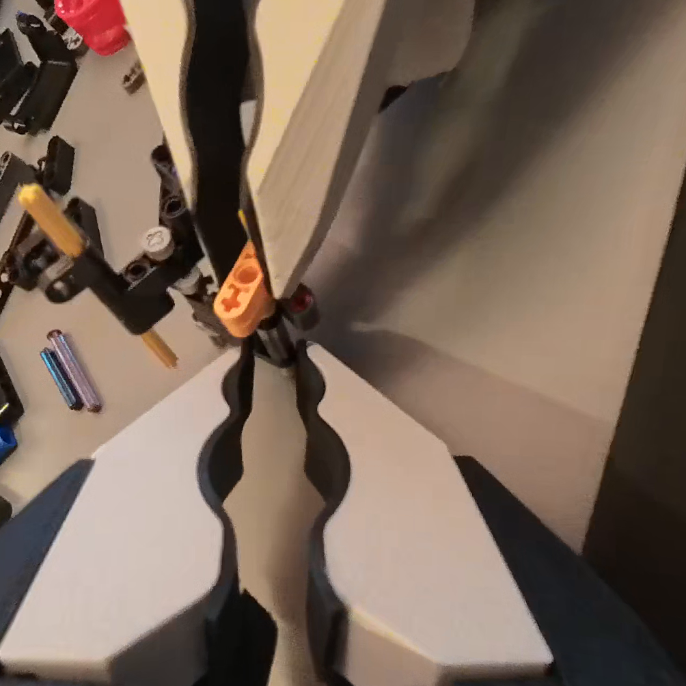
Operator: What's the depth to the small black lego assembly at pixel (118, 292) in inches? Round it. Format: JSON
Robot: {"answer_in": 5}
Operator: What is the distance between the camera and pixel (85, 442) in inches? Round it. Format: JSON
Robot: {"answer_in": 7}
Operator: Given 2 inches, is the yellow axle at pixel (55, 221) nearer the camera than that? Format: JSON
Robot: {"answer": false}
